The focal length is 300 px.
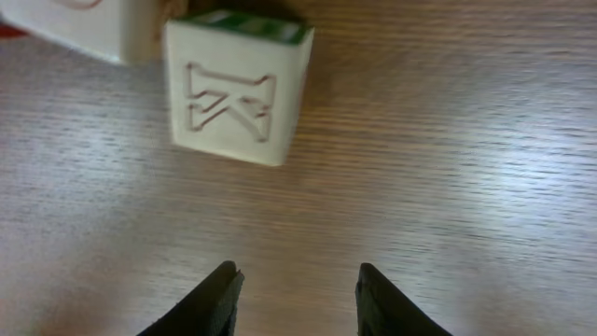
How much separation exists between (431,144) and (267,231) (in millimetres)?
77

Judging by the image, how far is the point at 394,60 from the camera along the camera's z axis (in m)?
0.090

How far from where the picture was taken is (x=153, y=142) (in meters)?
0.118

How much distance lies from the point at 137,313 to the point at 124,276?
3.8cm

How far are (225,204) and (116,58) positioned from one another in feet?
0.247

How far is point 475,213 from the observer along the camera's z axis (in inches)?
4.55

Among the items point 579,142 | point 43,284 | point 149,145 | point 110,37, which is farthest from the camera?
point 43,284

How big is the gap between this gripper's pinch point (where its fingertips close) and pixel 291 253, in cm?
4.7

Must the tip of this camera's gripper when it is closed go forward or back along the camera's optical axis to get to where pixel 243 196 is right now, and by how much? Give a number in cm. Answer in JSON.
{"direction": "forward", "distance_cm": 3.2}

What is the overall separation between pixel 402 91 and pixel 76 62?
0.362 ft

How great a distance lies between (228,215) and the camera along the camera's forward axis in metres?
0.134

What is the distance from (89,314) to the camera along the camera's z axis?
203 millimetres

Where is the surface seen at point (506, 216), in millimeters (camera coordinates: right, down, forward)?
(80, 19, 114)

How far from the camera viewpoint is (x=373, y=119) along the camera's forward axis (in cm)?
10.1

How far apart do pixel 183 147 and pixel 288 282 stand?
3.37 inches

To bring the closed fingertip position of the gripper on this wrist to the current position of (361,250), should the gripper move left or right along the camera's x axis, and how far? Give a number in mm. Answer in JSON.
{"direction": "right", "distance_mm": 29}

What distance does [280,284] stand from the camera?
0.512ft

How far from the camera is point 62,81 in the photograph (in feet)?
0.356

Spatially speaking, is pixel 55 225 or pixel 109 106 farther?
pixel 55 225

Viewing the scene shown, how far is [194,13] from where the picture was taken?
0.286ft

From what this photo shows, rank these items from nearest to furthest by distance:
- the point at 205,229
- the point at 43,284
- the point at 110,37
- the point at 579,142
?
the point at 110,37 < the point at 579,142 < the point at 205,229 < the point at 43,284

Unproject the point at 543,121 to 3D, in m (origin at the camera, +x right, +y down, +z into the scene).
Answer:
(0.077, -0.014, 0.093)

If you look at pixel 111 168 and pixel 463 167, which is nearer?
pixel 463 167

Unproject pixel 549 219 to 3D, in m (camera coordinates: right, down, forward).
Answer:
(0.095, 0.020, 0.112)

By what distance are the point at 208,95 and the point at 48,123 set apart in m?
0.093

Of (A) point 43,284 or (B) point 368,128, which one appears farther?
(A) point 43,284

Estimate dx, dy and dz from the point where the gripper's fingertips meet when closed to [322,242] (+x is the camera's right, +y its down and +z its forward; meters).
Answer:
(0.012, -0.001, 0.041)
